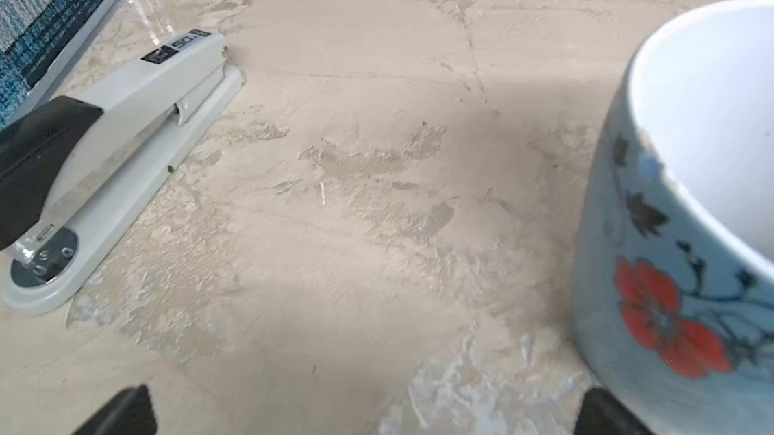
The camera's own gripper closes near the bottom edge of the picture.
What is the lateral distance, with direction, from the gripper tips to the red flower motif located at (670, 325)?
right by 63mm
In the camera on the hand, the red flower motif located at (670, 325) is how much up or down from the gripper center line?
up by 16mm
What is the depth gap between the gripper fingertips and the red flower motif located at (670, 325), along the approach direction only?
7mm
